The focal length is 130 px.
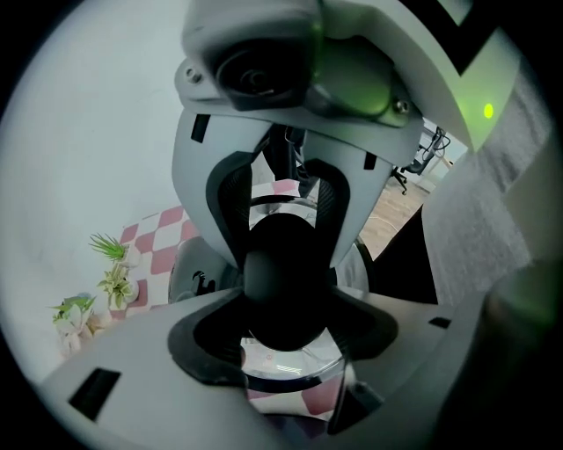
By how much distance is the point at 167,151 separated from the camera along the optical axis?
35.1 cm

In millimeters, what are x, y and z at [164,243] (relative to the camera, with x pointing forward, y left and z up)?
(261, 289, -51)

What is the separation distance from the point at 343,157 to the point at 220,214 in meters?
0.081

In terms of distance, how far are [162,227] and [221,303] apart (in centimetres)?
37.4

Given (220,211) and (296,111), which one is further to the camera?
(220,211)

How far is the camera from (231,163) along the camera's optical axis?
6.4cm

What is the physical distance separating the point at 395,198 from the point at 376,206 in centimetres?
44.0

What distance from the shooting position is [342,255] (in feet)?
0.349

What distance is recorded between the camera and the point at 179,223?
0.963ft

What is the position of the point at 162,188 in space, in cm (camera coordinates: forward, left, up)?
(39.1, 45.3, 12.8)

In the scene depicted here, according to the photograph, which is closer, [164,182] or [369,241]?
[164,182]

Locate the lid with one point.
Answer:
(285, 365)

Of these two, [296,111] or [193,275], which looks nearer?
[296,111]

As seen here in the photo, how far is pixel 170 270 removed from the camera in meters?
0.227

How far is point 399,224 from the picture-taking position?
120.4cm

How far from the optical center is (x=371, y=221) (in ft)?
3.977

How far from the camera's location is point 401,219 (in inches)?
48.91
